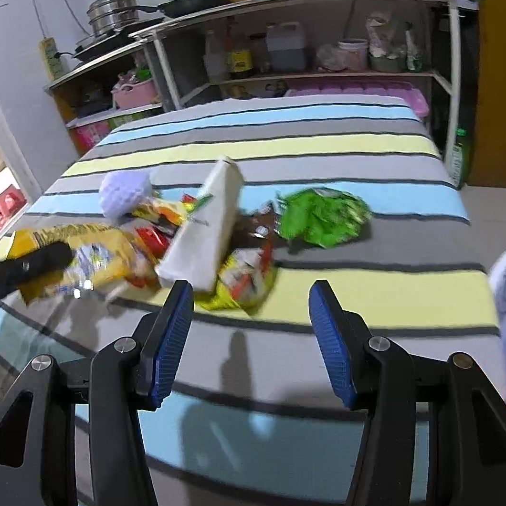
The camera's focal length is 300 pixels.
From this photo, how wide is the green wrapper seen at 326,218? (in cm) Digits only.
4.2
what is distance of the green wrapper seen at 326,218 to the camera
(in cm) Digits only.
20.7
Looking at this picture, how long is the green wrapper seen at 326,218? (in cm) Digits only.
6.1
